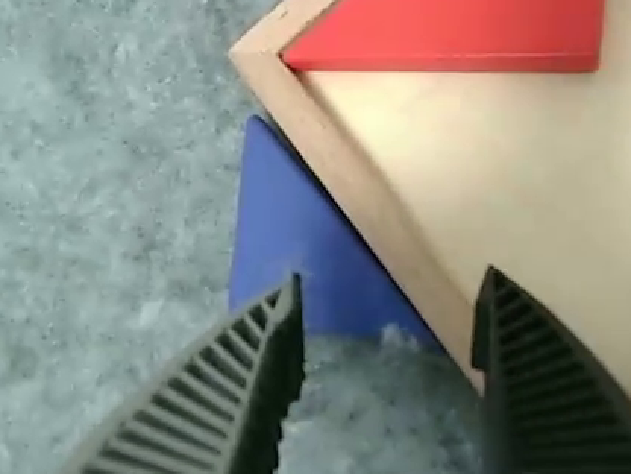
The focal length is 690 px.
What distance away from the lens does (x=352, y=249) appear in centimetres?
13.9

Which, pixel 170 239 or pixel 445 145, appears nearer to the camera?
pixel 445 145

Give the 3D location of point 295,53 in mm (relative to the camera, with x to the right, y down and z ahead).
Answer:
(-4, -39, 146)

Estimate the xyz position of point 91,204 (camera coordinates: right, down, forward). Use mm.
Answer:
(-54, -8, 170)

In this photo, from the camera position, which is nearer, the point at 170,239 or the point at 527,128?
the point at 527,128

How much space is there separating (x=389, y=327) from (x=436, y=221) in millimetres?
24

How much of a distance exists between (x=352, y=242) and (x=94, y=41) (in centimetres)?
8.7

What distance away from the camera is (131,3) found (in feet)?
0.558

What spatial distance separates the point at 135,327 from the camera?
0.538 feet

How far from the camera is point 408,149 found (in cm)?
14.4

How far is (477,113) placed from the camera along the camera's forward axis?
0.140 m

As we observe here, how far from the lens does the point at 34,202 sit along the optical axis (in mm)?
175

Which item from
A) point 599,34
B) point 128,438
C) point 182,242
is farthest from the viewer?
point 182,242

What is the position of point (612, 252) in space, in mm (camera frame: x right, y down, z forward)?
(57, 3, 131)

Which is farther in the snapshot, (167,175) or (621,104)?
(167,175)

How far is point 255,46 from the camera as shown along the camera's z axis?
0.150m

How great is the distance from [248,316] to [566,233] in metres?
0.066

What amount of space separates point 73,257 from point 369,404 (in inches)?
3.17

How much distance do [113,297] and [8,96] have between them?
61 millimetres

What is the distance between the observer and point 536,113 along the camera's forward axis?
0.137 m

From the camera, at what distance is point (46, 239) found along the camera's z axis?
174 mm

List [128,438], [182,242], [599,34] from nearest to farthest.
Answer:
[128,438] < [599,34] < [182,242]

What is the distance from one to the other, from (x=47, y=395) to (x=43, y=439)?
0.034ft
